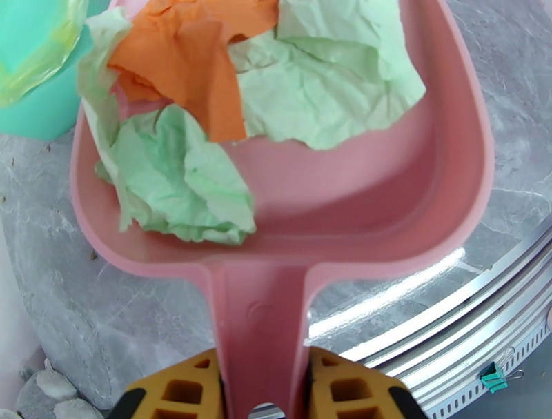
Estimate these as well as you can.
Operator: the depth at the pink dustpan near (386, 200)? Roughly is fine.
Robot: About 92 millimeters
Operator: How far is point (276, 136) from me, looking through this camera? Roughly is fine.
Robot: About 90 millimeters
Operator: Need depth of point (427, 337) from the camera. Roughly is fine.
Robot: About 247 millimeters
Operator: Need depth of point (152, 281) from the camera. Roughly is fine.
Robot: About 273 millimeters
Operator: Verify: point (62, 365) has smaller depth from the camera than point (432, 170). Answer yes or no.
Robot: No
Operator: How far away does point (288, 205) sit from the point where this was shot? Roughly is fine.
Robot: About 98 millimeters
